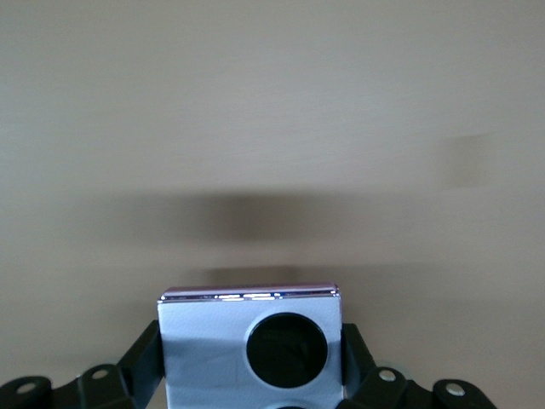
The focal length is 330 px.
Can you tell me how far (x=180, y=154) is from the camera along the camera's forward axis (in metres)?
0.189

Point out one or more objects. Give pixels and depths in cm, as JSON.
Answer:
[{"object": "phone", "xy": [204, 341], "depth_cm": 12.9}]

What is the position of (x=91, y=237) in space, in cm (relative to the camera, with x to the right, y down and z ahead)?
(-10.9, 1.7, 19.6)

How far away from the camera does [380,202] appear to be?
0.627 ft

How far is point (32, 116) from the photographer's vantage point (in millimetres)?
187

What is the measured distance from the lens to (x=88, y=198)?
0.632 ft

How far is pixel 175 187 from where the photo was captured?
191 millimetres

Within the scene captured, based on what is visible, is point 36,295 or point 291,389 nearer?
point 291,389

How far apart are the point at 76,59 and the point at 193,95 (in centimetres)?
6.9

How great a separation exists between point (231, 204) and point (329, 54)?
10.1cm

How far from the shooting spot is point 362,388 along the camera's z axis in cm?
10.1

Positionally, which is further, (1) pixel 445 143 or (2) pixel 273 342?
(1) pixel 445 143

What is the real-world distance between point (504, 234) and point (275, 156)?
142mm

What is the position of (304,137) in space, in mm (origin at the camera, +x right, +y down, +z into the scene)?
(17, -40, 187)

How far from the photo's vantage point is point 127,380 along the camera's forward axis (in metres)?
0.115

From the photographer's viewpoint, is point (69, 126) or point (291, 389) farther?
point (69, 126)

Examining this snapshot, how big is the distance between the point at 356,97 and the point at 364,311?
126mm

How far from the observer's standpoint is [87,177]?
19.1 centimetres
